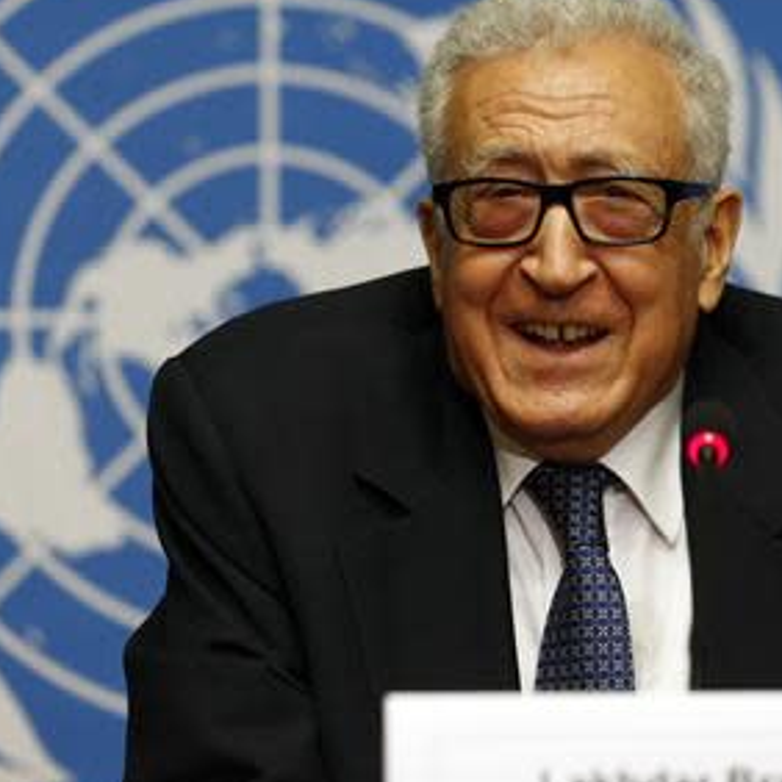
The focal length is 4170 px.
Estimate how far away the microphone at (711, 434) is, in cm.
423.8
